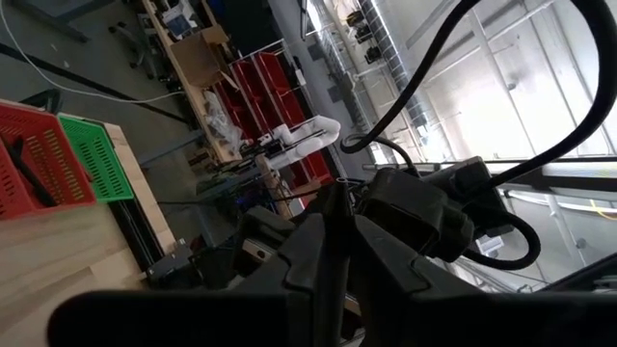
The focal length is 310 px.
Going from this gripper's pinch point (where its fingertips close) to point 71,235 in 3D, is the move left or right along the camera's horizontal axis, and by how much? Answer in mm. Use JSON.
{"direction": "left", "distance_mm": 383}

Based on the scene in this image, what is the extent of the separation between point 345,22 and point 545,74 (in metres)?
2.834

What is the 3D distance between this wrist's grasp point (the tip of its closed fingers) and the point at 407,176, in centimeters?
10.5

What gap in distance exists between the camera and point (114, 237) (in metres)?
0.576

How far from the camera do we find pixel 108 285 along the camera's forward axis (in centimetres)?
50.8

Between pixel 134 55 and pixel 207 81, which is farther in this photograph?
pixel 134 55

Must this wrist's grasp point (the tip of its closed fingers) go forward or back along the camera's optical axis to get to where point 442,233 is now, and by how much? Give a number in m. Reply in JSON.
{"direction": "forward", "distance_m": 0.074}

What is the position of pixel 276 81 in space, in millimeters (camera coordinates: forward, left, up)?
(4431, 487, 1346)

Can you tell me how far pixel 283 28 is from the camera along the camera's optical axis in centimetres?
455.9

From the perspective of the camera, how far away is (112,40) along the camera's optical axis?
3.144 m

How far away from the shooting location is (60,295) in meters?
0.420

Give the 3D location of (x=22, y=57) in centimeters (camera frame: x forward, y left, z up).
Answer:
(181.9, 169.3, 69.9)

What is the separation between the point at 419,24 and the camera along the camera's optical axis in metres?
3.544

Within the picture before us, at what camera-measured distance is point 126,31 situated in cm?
336.8

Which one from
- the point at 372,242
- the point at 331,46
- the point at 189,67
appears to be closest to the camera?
the point at 372,242

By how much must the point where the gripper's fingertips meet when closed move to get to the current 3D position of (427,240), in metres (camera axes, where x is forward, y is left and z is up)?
(0.072, -0.058, -0.018)

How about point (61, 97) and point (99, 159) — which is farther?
point (99, 159)

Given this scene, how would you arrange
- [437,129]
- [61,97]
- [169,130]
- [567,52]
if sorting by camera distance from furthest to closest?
1. [437,129]
2. [169,130]
3. [567,52]
4. [61,97]

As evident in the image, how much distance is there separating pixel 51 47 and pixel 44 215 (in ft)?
7.775

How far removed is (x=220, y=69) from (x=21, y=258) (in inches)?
77.72

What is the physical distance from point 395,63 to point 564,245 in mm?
2713

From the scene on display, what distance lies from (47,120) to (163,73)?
3605 mm

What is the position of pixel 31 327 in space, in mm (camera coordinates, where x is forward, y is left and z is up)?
(367, 331, -179)

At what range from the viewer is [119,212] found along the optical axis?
61.0cm

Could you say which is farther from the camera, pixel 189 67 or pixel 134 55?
pixel 134 55

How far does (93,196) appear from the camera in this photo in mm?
479

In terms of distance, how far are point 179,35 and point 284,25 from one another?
104.99 inches
